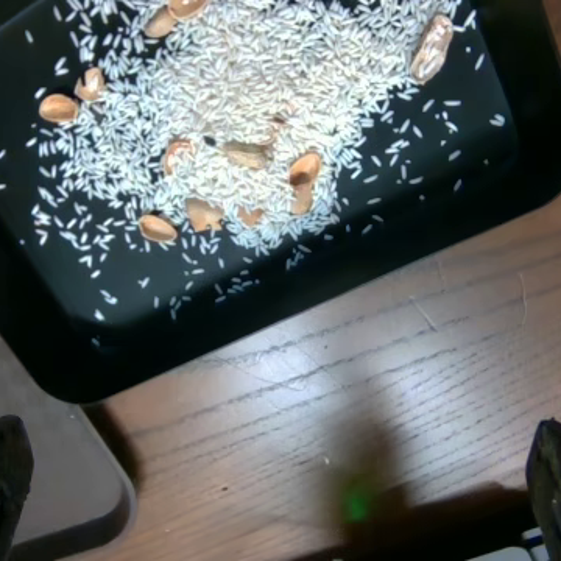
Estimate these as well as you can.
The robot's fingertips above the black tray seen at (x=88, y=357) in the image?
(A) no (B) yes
(A) no
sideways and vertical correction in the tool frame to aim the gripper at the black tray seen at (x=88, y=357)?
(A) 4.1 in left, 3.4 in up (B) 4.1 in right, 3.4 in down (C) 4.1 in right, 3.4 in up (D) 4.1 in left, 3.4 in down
(D) 4.1 in left, 3.4 in down
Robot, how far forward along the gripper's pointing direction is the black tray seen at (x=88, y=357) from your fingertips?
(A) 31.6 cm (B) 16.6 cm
(B) 16.6 cm
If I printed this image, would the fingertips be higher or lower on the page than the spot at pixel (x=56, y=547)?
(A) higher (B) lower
(A) higher
